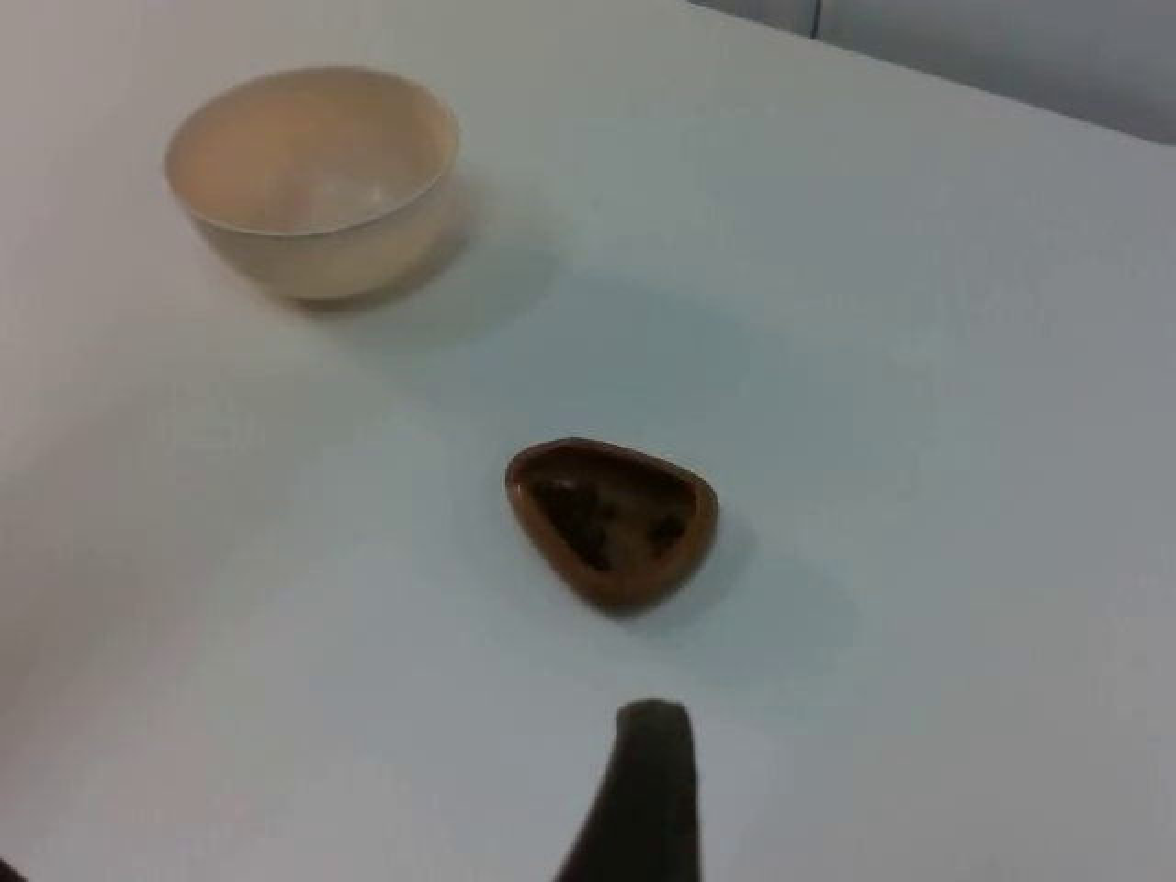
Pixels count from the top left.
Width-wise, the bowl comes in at 13.6 cm.
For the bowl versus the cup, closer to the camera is the cup.
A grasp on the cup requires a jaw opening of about 8.7 cm.
